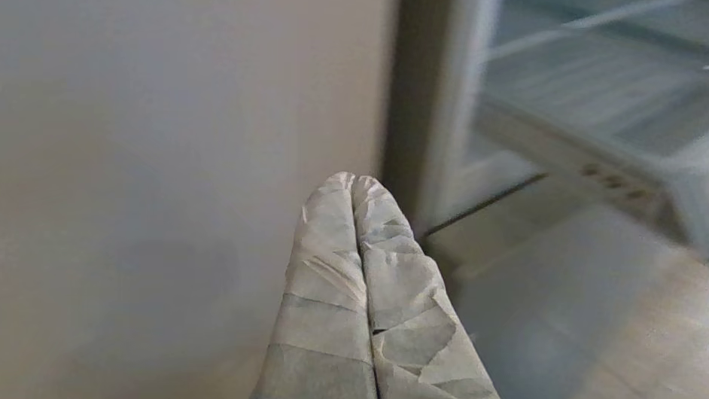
How far is point (293, 59) located from point (104, 233)? Measure in cm. Reply in plain English.
distance from point (293, 59) to point (104, 233) is roughly 14.5 cm
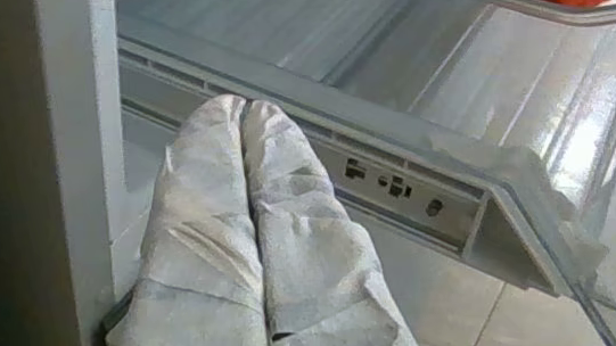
How far is point (156, 93) located from point (10, 345)? Measure in cm. Reply in plain English.
distance from point (156, 93) to point (10, 345) is roughly 14.9 cm
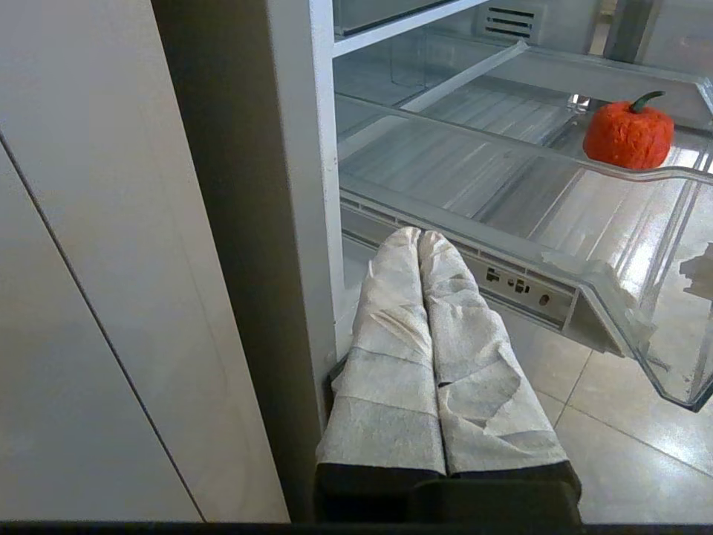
How far is point (109, 381) located from point (245, 257)? Measure in cm. Reply in plain English.
distance from point (109, 381) to point (245, 257) is roughly 12.0 cm
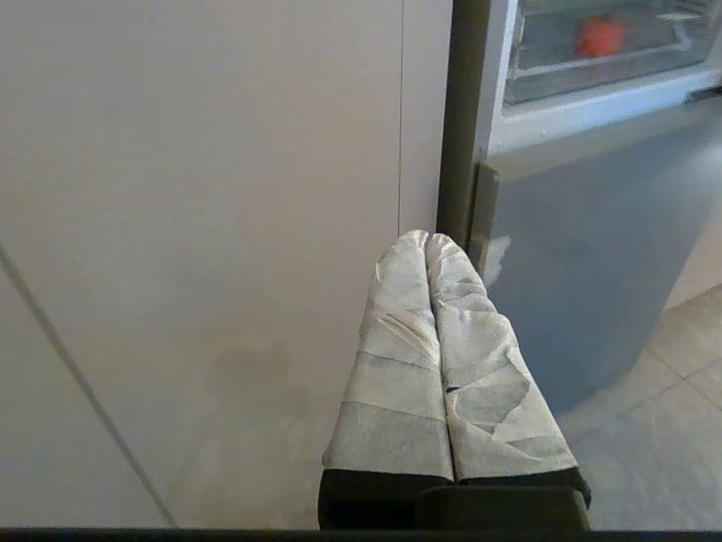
How far is point (310, 285) located from point (153, 134)? Measure in cm. Reply in plain English.
distance from point (310, 285) to point (153, 134) is roughly 28.6 cm
